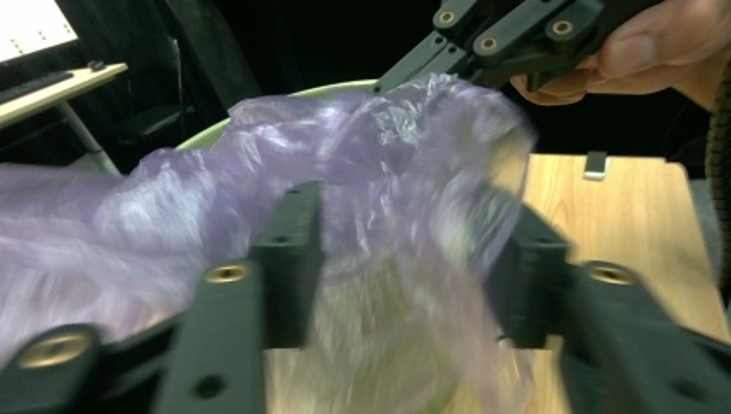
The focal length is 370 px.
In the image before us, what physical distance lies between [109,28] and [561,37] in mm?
2434

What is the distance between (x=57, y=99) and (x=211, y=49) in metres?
0.567

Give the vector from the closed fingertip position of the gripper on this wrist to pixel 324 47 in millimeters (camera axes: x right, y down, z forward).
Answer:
(-142, -544, 1148)

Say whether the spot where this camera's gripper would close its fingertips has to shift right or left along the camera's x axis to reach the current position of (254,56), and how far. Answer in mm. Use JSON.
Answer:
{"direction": "left", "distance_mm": 433}

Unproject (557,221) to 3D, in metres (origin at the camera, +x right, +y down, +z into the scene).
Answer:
(0.209, 0.017, 0.400)

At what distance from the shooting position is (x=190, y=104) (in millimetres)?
1848

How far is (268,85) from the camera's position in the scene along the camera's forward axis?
150.5cm

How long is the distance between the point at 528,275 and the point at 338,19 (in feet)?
4.093

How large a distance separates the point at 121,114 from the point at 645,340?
2.434 meters

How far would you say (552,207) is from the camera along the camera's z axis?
41.7 centimetres

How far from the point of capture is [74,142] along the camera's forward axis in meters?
1.806

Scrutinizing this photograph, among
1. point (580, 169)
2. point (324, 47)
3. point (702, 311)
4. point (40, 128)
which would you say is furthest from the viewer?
point (40, 128)

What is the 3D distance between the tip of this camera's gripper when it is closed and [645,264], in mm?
333

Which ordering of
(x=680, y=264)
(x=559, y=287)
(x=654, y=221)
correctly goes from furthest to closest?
(x=654, y=221) > (x=680, y=264) > (x=559, y=287)

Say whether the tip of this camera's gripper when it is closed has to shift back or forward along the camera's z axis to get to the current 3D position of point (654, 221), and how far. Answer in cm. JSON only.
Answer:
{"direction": "forward", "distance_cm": 25.8}

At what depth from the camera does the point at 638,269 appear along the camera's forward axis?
0.331m

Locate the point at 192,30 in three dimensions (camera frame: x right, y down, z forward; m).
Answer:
(-0.602, -0.618, 1.301)

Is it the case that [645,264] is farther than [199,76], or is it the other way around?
[199,76]

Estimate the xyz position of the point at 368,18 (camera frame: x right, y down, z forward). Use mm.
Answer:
(13, -564, 1115)

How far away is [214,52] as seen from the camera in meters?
1.333

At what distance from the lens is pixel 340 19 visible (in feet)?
3.805

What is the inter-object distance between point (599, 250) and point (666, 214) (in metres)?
0.088

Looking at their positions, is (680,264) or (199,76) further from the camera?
(199,76)

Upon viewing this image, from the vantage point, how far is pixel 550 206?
42.1 centimetres

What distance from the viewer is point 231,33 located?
133.5cm

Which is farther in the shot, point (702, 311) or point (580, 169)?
point (580, 169)

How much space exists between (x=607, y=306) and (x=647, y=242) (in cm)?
37.2
